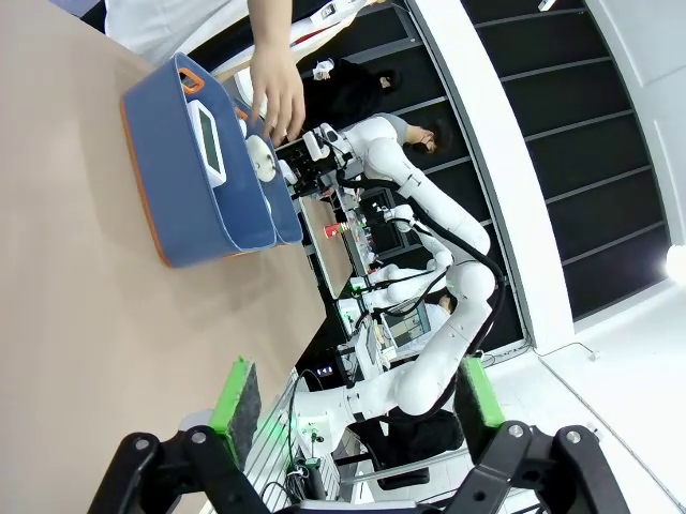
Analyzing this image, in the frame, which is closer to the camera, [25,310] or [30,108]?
[25,310]

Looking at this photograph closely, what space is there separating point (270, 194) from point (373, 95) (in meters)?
2.435

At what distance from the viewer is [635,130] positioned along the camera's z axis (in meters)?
3.747

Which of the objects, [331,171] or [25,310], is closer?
[25,310]

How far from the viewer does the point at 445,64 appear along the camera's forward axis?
401.7 cm

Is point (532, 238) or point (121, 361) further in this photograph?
point (532, 238)

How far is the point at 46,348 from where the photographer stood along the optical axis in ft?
0.748

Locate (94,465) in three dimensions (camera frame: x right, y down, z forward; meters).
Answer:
(-0.192, 0.157, 0.228)

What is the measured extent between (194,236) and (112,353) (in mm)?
168

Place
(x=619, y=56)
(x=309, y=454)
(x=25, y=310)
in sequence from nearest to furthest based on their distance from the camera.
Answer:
(x=25, y=310), (x=309, y=454), (x=619, y=56)

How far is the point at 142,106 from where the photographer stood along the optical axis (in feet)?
1.350

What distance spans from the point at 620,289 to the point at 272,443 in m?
4.868

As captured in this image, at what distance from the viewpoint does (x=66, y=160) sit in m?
0.304

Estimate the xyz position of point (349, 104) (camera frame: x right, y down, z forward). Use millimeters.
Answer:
(57, -1238, 2869)

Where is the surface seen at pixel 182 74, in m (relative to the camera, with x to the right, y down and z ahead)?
(-0.230, -0.272, 0.482)

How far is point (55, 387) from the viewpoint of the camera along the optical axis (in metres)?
0.223

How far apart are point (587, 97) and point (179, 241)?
504.7 centimetres

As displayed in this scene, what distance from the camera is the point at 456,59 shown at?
3938 millimetres

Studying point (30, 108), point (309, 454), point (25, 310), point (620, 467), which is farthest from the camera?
point (620, 467)

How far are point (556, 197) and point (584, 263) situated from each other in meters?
0.882

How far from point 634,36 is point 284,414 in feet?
17.364

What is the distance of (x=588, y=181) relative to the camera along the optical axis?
3916mm

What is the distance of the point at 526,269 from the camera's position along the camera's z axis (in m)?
4.089
